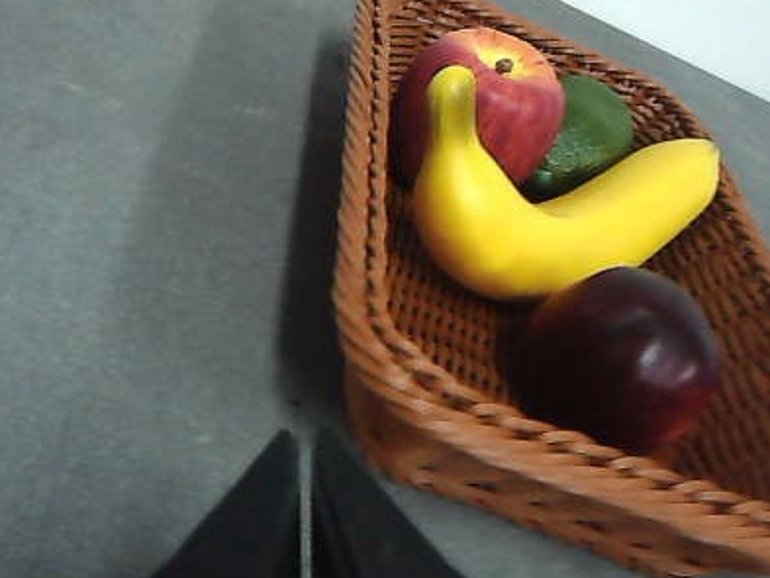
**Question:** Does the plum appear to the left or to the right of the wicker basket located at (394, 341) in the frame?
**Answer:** right

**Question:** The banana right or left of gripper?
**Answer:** right

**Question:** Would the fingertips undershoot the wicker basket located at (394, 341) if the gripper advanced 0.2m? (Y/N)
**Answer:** N

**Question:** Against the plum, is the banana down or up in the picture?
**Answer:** up

